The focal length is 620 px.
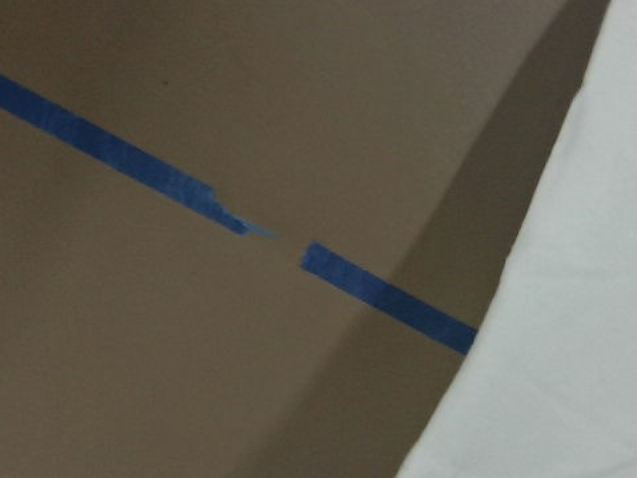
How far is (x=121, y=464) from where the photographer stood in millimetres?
217

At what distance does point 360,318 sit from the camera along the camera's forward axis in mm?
216

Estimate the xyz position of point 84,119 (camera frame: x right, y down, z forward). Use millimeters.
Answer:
(-79, -40, 211)

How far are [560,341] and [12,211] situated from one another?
19.4 centimetres

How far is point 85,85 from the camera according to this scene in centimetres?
21.1

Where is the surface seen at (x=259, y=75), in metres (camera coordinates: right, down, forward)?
(-0.020, -0.056, 0.211)

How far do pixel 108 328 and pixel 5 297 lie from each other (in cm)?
3.6

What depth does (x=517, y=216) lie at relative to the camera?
0.215 metres

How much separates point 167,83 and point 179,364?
96 millimetres

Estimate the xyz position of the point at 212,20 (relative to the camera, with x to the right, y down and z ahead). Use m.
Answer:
(-0.036, -0.074, 0.210)

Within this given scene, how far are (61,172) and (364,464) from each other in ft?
0.474

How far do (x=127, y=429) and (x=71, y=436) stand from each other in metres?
0.019

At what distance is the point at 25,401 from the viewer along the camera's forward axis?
21.6cm

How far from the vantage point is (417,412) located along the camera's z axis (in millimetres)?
217

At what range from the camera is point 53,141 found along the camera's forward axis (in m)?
0.212

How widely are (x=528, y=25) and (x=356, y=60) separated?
0.201 ft

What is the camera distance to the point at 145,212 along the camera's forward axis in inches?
8.38

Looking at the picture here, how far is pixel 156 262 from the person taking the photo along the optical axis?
8.42 inches
